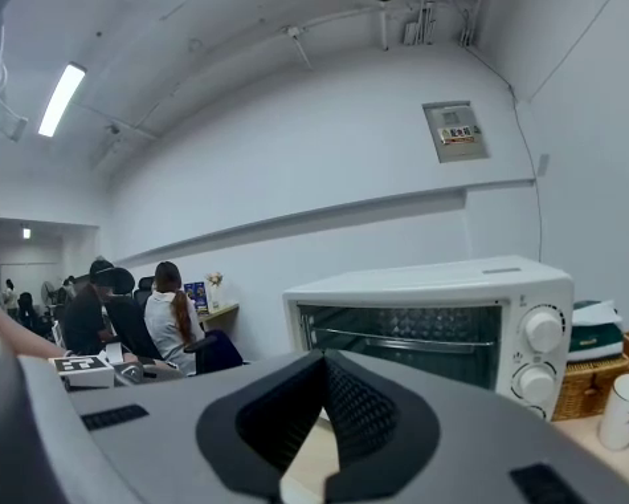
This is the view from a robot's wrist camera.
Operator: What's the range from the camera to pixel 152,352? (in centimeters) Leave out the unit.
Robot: 87.1
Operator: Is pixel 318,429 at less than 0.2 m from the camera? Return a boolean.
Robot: false
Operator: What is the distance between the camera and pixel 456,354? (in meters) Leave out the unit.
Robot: 0.349
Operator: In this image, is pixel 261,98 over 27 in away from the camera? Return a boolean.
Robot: true
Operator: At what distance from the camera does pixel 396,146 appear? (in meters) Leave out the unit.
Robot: 1.377
